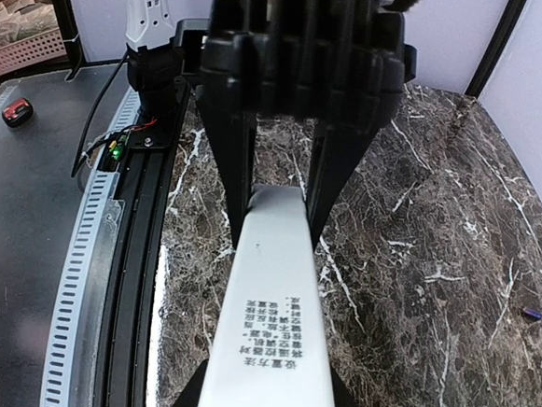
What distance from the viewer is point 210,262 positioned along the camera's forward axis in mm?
373

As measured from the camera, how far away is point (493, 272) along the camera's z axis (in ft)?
1.298

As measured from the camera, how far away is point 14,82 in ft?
1.906

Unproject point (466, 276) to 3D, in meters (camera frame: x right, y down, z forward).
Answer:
(0.279, 0.102, 0.388)

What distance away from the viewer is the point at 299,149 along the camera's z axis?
0.499 metres

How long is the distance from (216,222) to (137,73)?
247 mm

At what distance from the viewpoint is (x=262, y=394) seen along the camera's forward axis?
0.059 meters

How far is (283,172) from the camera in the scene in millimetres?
468

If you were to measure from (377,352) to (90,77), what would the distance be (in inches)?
28.78

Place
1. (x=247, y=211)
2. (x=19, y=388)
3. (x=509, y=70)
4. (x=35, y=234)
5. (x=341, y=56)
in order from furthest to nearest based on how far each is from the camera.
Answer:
(x=509, y=70) > (x=35, y=234) > (x=19, y=388) > (x=247, y=211) > (x=341, y=56)

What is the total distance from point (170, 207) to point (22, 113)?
405 mm

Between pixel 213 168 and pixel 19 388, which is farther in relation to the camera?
pixel 213 168

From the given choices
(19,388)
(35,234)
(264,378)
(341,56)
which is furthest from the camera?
(35,234)

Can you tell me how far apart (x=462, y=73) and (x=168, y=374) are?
913mm

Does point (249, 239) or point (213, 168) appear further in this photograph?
point (213, 168)

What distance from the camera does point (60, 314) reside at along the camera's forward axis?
30.7 cm

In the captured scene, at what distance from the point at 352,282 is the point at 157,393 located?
258 millimetres

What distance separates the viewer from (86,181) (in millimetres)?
424

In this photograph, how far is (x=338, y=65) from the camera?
0.344 feet

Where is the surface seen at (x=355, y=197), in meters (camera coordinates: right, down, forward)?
(0.123, -0.009, 0.453)

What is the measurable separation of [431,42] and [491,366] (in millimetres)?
681

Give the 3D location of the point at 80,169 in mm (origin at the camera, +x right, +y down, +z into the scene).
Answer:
(-296, -55, 436)

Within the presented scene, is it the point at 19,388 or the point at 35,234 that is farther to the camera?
the point at 35,234
